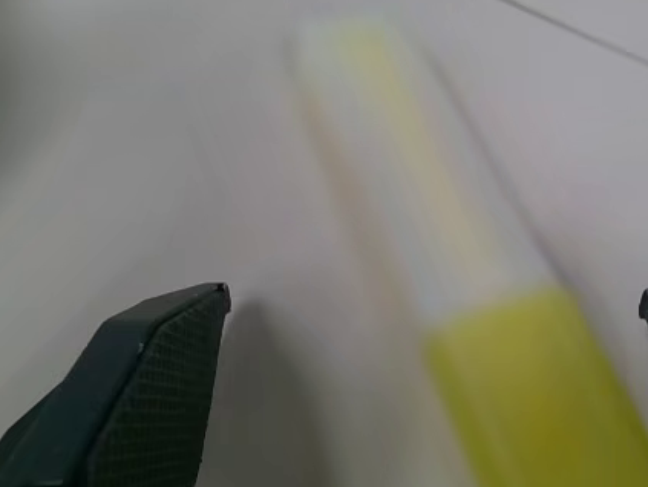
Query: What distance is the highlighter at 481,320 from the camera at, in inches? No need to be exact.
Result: The distance between the lens and the highlighter at 481,320 is 4in.
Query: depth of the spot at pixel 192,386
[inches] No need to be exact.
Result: The camera sees the spot at pixel 192,386 at a depth of 3in.
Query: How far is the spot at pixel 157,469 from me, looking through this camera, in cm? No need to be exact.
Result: From the lens, the spot at pixel 157,469 is about 7cm away.
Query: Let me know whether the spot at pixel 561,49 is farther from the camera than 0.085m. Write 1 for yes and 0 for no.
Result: 1
